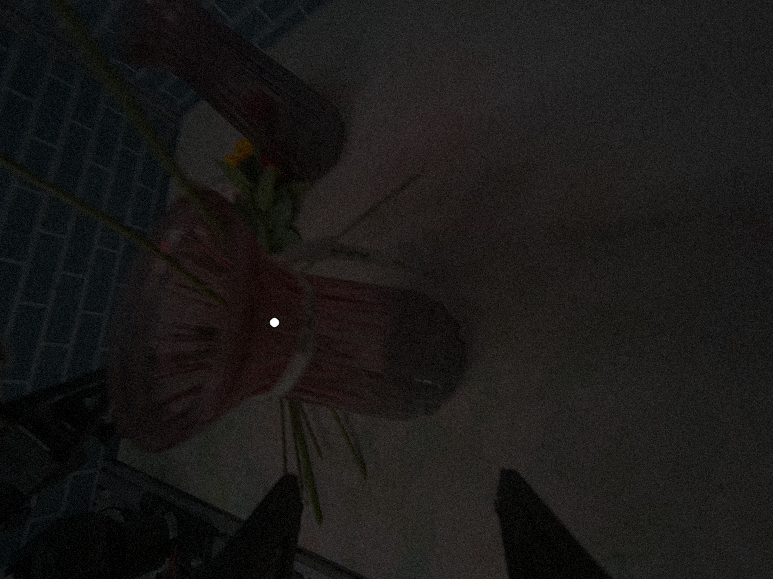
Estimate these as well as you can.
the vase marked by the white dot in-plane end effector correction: Left by 4.8 cm and up by 2.0 cm.
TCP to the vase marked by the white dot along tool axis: 5.6 cm.
